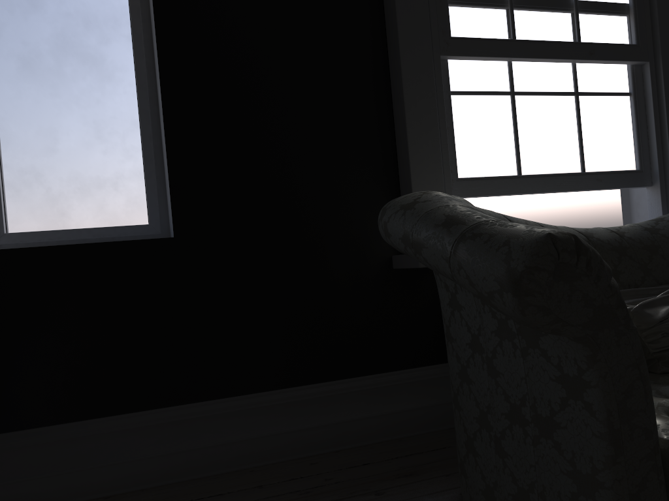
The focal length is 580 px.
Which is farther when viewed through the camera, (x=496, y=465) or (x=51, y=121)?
(x=51, y=121)

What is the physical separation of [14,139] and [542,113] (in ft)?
8.91

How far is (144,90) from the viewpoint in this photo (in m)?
2.87

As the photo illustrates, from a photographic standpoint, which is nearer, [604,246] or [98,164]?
[604,246]

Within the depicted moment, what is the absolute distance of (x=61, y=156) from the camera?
278 centimetres

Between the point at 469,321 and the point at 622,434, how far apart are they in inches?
23.3

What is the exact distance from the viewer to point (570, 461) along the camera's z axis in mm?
1425

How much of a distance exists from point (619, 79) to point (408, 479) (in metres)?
2.60

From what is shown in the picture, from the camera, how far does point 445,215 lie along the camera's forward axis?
158cm

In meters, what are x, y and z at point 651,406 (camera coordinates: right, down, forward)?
(0.72, 0.33, 1.32)

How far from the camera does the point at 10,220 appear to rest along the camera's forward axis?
8.88ft

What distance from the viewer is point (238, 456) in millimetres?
2634

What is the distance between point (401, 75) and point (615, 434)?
2031mm

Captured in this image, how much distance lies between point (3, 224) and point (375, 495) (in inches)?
80.3

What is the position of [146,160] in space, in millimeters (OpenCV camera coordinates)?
(-932, -501, 2864)

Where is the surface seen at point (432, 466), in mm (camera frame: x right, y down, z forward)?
(418, 872, 2465)

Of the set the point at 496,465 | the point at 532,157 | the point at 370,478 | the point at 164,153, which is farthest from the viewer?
the point at 532,157

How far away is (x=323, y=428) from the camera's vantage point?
2.77 m

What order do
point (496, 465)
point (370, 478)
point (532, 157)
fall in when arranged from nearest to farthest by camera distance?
point (496, 465) < point (370, 478) < point (532, 157)

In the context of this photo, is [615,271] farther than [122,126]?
No

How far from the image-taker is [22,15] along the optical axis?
2746 millimetres

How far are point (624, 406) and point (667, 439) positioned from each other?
0.65 ft

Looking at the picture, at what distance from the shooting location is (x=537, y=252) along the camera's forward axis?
1.24 metres
